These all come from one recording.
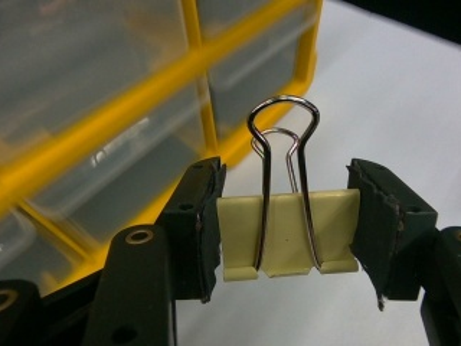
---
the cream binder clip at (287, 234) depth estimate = 9 cm.
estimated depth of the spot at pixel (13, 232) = 15 cm.
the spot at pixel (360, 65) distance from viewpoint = 35 cm.
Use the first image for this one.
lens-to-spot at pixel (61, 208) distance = 16 cm.
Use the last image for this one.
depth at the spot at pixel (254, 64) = 22 cm.
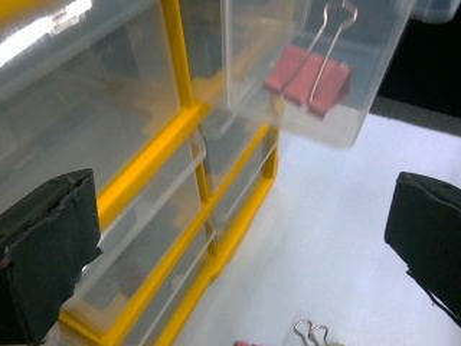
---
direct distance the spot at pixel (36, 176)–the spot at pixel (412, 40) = 128 cm.
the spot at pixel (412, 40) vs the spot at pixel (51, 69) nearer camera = The spot at pixel (51, 69).
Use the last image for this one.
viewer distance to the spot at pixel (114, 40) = 12 cm.
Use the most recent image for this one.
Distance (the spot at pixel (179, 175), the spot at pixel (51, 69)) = 10 cm.
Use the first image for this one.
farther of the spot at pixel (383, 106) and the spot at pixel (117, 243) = The spot at pixel (383, 106).
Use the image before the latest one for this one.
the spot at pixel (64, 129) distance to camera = 15 cm.
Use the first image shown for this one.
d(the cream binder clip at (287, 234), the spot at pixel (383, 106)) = 28 cm.
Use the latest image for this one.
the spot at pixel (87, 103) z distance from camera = 12 cm.
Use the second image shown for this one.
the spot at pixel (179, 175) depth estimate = 19 cm.
